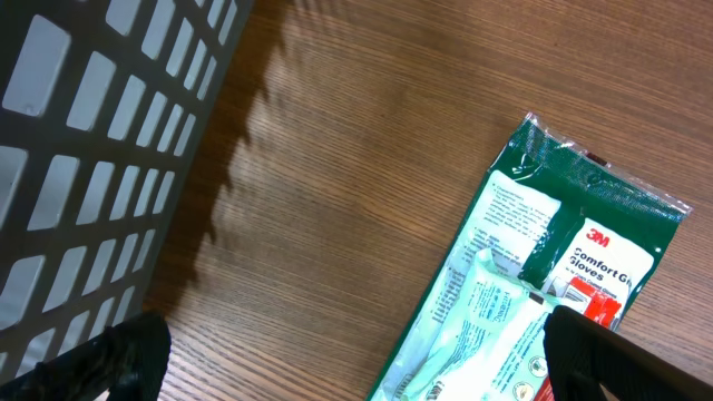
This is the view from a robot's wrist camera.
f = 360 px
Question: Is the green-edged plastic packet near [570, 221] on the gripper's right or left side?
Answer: Right, no doubt.

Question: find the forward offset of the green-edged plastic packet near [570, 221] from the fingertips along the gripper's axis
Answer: Approx. 15.1 centimetres.

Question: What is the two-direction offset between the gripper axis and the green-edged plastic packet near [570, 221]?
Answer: Move the gripper 15.1 centimetres to the right and 5.2 centimetres down.

